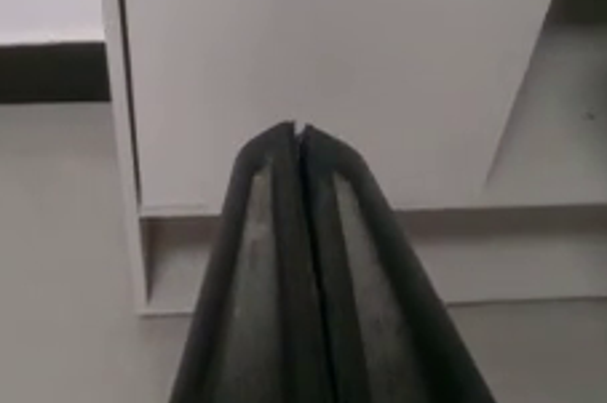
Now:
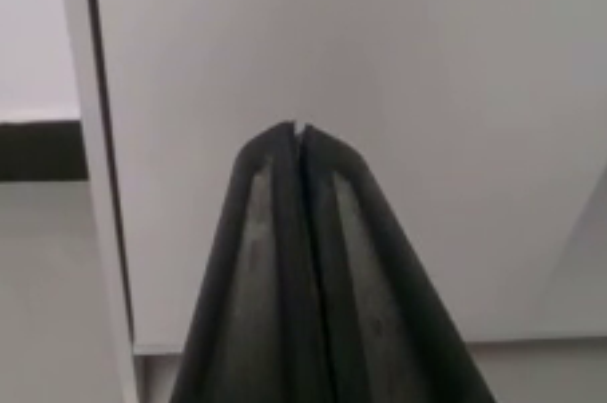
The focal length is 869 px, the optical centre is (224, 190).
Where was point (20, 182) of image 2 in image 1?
[35, 103]
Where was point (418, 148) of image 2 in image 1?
[382, 5]
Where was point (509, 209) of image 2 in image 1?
[462, 68]
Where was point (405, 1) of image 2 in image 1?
out of view
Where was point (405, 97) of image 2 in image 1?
out of view
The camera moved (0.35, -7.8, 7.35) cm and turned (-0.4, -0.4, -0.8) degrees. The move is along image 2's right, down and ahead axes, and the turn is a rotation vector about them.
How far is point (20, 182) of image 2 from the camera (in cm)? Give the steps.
Same point in image 1: (35, 103)
Lens distortion: small
With the camera's turn undone = (35, 103) rotated by (0.4, 0.4, 0.8) degrees = (42, 94)
Parallax in y = 94 − 182 = -88 px
Pixels from centre = 94 − 190 = -96 px
Depth = (focal length × move down − pixels from centre × move ahead) / parallax = (869 × (-7.8) − (-96) × 7.35) / (-88) = (-6778.2 − (-705.6)) / (-88) = -6072.6 / (-88) = 69.0 cm
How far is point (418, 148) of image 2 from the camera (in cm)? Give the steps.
Same point in image 1: (382, 5)
Lens distortion: small
With the camera's turn undone = (382, 5) rotated by (0.4, 0.4, 0.8) degrees = (391, 1)
Parallax in y = 1 − 148 = -147 px
Pixels from centre = 1 − 190 = -189 px
Depth = (focal length × move down − pixels from centre × move ahead) / parallax = (869 × (-7.8) − (-189) × 7.35) / (-147) = (-6778.2 − (-1389.15)) / (-147) = -5389.05 / (-147) = 36.7 cm
